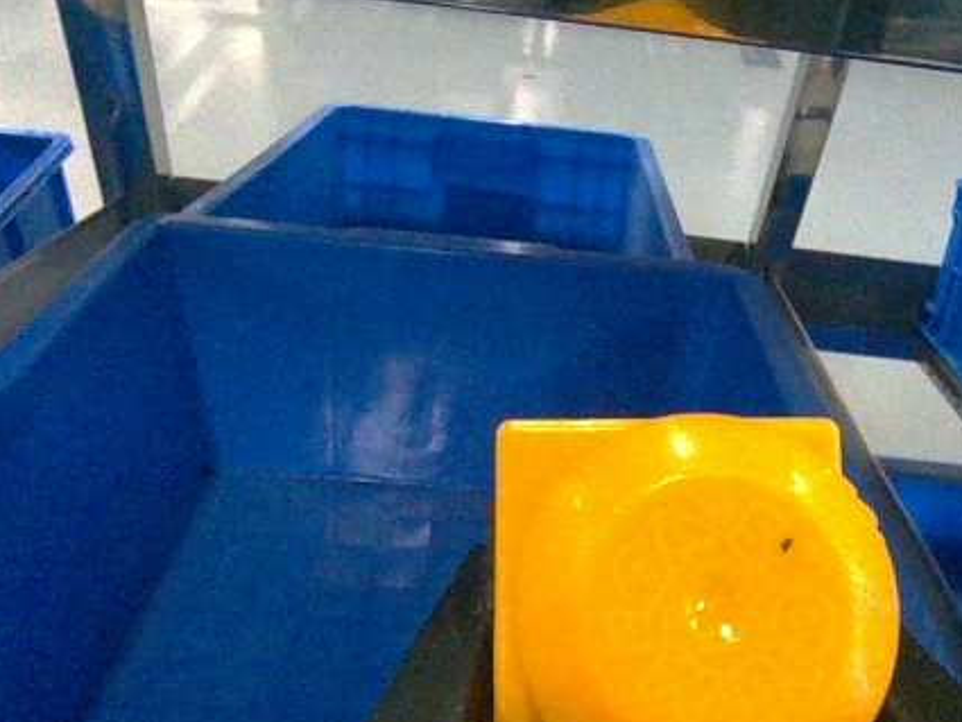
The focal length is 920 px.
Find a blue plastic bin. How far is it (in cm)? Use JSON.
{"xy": [573, 188], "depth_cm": 95.2}
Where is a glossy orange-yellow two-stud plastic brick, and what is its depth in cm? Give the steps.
Location: (700, 594)
Edges: (496, 657), (895, 657)
Span in pixels = 895 − 496 = 399 px
True span ≈ 3.1 cm
Depth = focal length × true span ÷ span in pixels = 920 × 3.1 ÷ 399 = 7.1 cm
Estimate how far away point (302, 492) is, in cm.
58.7
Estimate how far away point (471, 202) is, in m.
0.971
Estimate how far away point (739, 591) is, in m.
0.067
